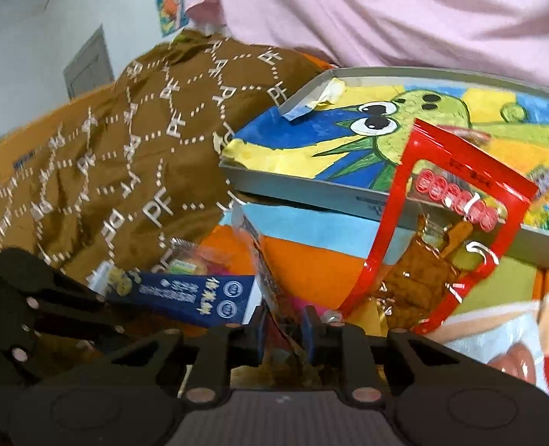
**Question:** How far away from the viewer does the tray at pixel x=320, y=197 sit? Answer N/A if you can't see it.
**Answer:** 8.5 inches.

